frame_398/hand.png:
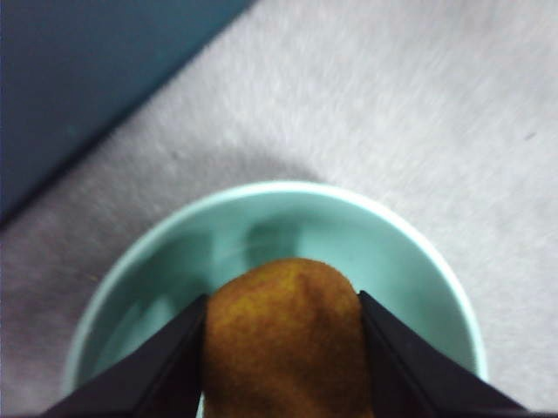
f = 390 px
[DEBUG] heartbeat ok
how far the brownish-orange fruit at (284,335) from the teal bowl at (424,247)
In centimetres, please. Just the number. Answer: 6.8
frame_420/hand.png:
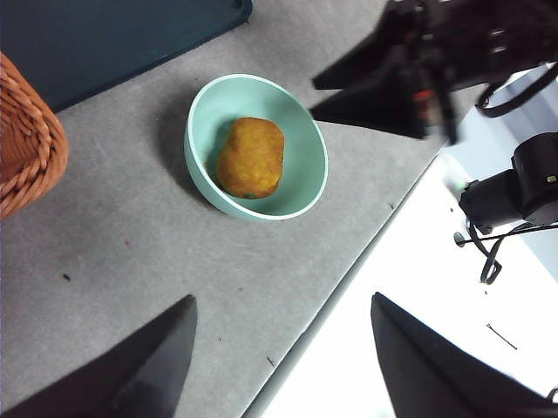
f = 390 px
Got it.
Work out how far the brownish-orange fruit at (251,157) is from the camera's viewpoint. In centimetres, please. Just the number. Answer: 30.7
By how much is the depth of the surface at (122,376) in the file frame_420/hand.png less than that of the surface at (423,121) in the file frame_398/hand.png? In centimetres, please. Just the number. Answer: 12.2
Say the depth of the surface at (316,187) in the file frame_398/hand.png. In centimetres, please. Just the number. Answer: 12.6
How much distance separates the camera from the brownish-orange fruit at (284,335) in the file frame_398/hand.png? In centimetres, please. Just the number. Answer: 9.2
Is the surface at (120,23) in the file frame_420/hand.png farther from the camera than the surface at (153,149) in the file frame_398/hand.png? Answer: Yes
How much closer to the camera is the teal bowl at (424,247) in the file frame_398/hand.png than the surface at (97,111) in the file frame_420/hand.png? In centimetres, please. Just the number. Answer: 16.2
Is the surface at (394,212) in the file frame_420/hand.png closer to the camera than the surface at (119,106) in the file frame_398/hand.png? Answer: No
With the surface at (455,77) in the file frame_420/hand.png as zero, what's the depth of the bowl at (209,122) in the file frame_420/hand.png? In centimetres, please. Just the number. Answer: 6.8
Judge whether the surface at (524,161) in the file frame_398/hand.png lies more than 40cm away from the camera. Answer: No
